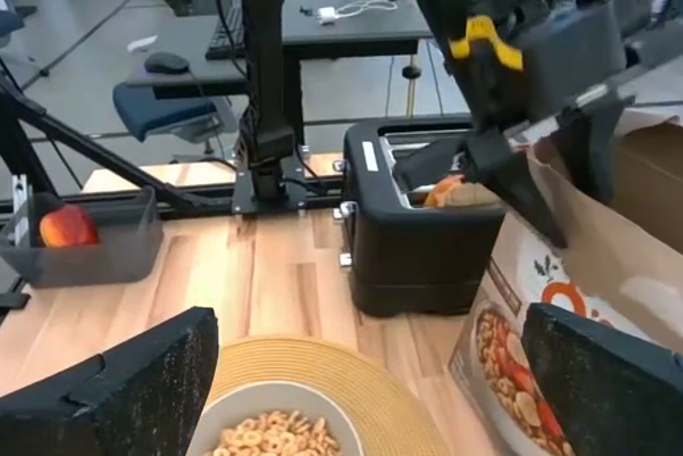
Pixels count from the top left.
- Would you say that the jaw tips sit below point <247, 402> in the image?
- no
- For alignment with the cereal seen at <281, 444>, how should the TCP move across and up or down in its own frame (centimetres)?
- left by 6.0 cm, then down by 25.5 cm
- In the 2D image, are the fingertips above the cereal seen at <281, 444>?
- yes
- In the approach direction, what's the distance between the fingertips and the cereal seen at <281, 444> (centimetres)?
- approximately 20.5 cm
